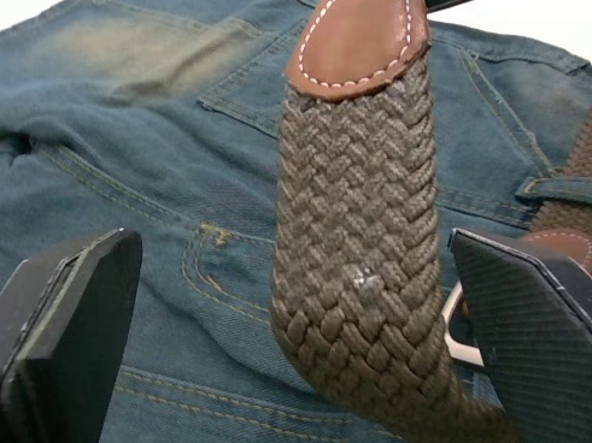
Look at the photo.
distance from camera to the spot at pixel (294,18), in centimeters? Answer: The depth is 39.3 centimeters.
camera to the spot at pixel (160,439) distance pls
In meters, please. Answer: Roughly 0.180 meters from the viewpoint.
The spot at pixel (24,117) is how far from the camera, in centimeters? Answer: I'd estimate 29.6 centimeters.
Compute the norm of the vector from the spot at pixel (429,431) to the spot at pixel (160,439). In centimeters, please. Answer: Close to 12.7 centimeters.
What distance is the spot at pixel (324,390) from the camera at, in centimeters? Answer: Estimated at 8.4 centimeters.
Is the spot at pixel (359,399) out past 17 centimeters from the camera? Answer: no
